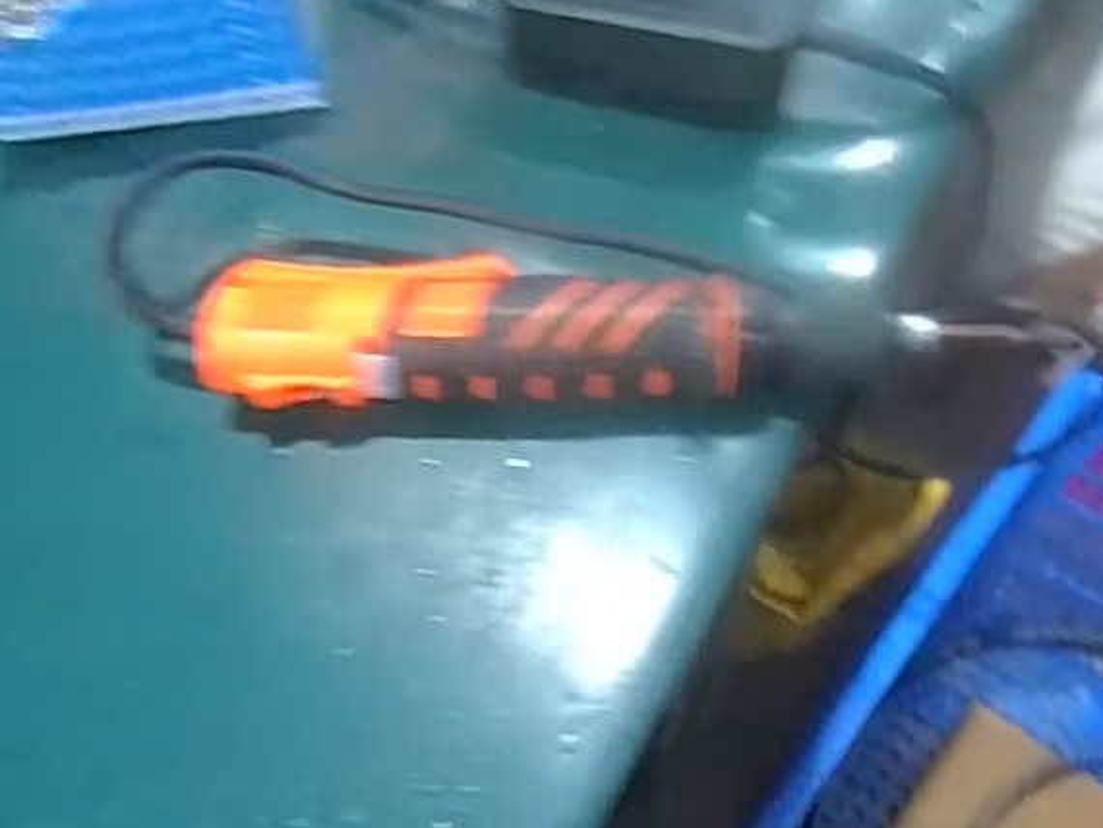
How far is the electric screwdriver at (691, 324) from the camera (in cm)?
37.4
